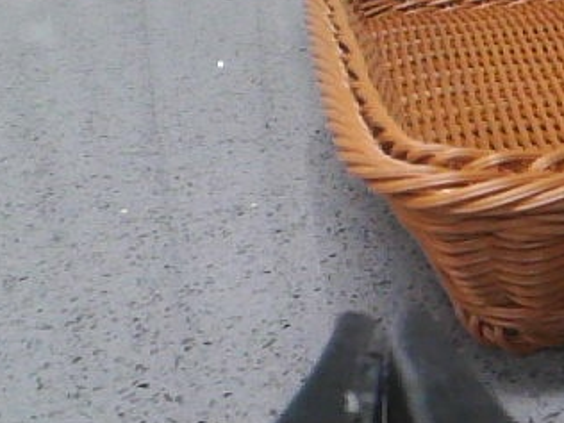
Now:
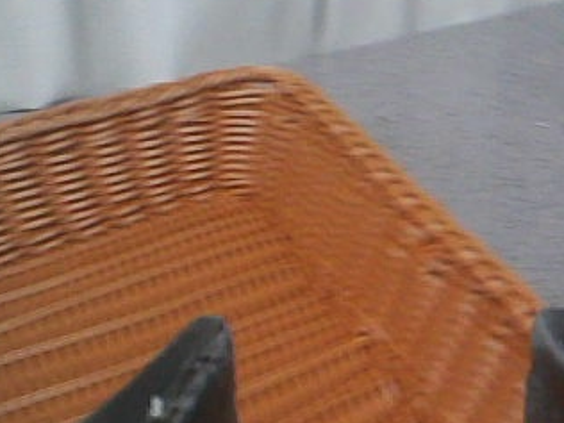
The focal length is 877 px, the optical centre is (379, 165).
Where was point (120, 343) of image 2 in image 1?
[547, 57]
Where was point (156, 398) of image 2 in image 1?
on the gripper
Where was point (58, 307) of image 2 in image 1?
[491, 36]
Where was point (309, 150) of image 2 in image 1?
out of view
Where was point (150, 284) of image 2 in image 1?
out of view
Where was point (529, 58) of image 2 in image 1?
out of view
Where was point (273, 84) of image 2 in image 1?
out of view
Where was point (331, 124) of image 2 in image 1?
out of view
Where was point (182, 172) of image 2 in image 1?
out of view
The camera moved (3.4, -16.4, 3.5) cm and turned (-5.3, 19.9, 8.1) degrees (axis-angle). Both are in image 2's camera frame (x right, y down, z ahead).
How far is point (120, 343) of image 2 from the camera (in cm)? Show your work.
Same point in image 1: (547, 57)
Lens distortion: small
With the camera's turn undone = (547, 57) rotated by (5.3, -19.9, -8.1) degrees = (217, -28)
Shift in y = -28 - 343 = -371 px
Pixels from centre = -28 - 165 = -193 px
Depth = (focal length * move down - pixels from centre * move ahead) / shift = (877 * (-16.4) - (-193) * 3.5) / (-371) = (-14382.8 - (-675.5)) / (-371) = -13707.3 / (-371) = 36.9 cm
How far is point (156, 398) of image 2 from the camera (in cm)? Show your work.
Same point in image 1: it moves with the camera, so can't triangulate
Depth ~ 8.5 cm
